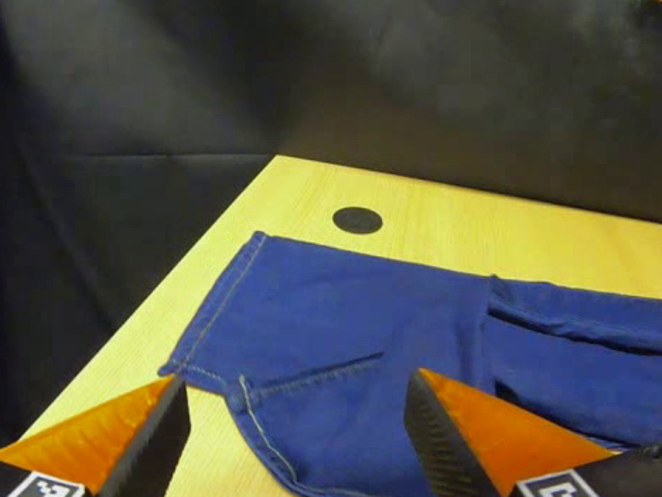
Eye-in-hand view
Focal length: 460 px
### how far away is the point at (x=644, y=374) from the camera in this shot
30.1 centimetres

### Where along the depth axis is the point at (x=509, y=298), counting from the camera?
38.7 centimetres

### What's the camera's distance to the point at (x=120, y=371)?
28.5 centimetres

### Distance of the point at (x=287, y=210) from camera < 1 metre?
yes

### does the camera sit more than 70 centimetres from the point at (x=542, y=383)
no

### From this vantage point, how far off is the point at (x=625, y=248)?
47.7 centimetres

